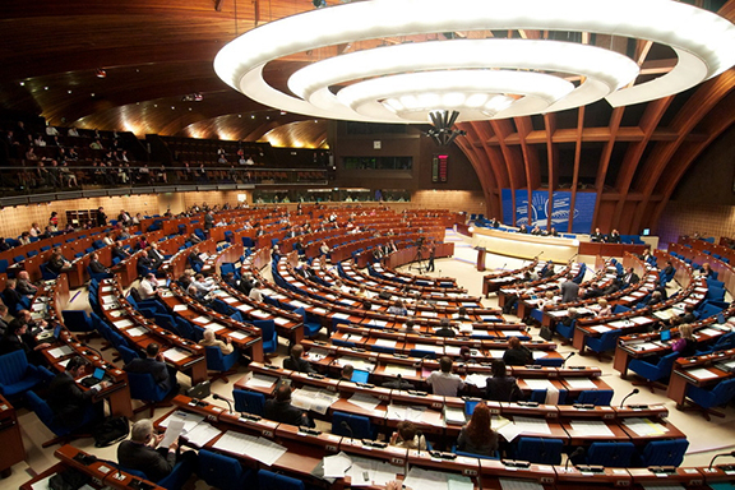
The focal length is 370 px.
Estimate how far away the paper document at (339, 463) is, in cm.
387.6
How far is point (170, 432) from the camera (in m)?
4.027
